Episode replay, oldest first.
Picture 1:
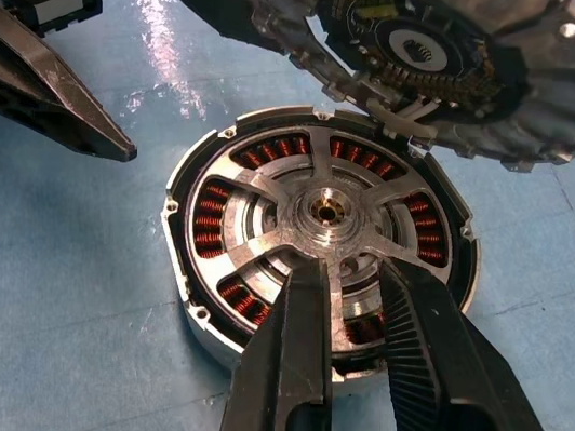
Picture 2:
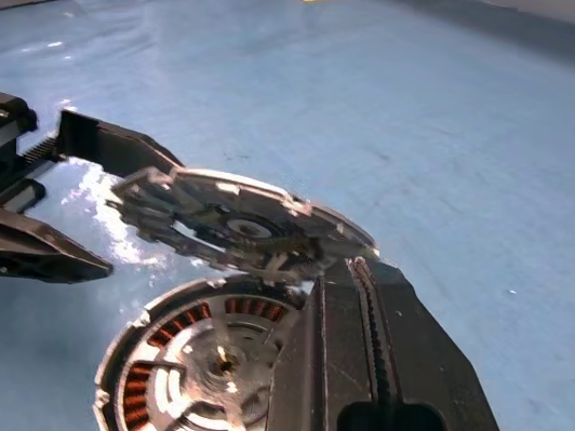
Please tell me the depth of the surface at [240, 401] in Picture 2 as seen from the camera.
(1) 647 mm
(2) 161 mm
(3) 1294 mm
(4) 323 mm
(2) 161 mm
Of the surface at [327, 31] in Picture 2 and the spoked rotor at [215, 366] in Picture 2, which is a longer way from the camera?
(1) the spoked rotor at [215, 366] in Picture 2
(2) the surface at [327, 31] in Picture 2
(2) the surface at [327, 31] in Picture 2
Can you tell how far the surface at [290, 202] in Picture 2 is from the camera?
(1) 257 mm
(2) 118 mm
(2) 118 mm
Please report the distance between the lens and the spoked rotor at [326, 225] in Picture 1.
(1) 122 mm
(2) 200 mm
(1) 122 mm
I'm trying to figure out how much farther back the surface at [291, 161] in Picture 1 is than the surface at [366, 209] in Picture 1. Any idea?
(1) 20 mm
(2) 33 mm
(1) 20 mm
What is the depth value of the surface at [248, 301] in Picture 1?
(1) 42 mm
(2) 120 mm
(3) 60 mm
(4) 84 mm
(2) 120 mm
